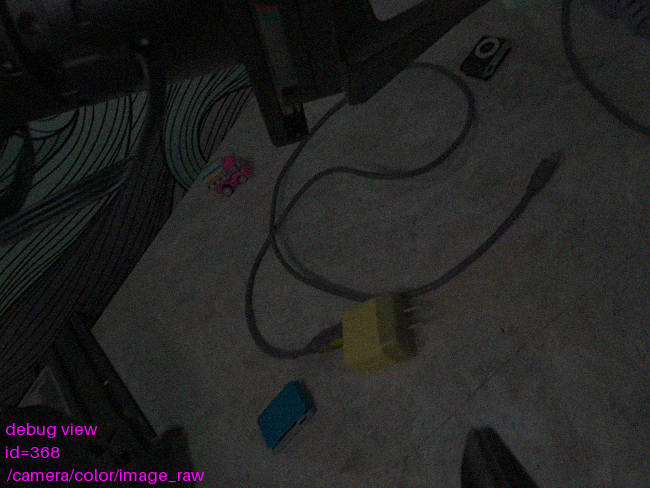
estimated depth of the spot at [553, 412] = 32.0 cm
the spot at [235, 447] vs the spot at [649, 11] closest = the spot at [649, 11]
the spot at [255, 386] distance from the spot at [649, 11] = 40.8 cm
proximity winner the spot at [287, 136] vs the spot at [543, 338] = the spot at [287, 136]
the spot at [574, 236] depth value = 35.6 cm
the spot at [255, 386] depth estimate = 46.4 cm
